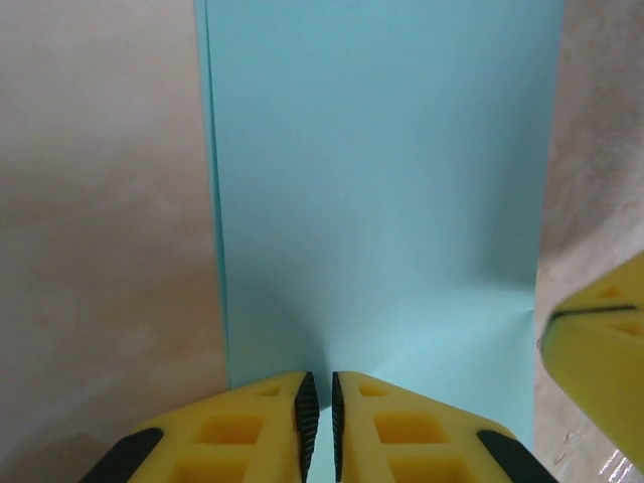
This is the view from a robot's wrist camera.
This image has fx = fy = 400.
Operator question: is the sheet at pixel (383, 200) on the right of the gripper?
Yes
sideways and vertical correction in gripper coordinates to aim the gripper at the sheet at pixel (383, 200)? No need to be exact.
Right by 1 centimeter, up by 4 centimeters
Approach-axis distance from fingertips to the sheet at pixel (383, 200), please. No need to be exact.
2 centimeters
